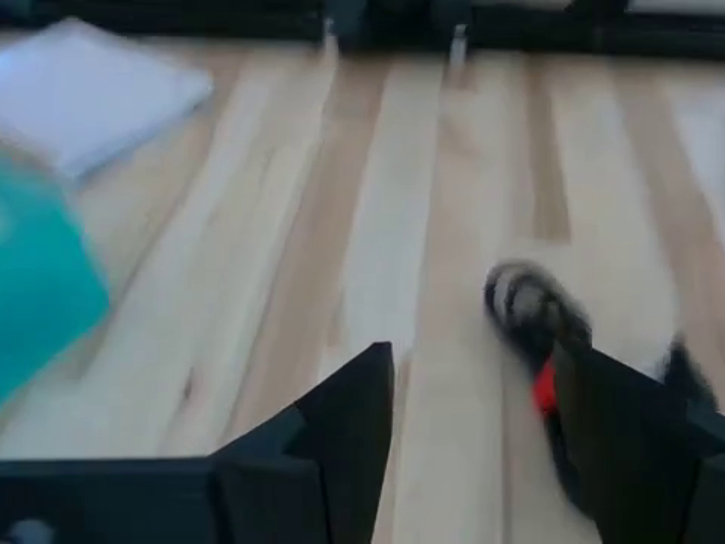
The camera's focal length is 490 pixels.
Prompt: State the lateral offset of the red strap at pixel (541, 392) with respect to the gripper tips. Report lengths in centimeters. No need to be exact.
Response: Approximately 4 cm to the right.

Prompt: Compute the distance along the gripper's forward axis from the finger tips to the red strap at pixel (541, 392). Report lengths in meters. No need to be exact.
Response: 0.09 m along the approach axis.

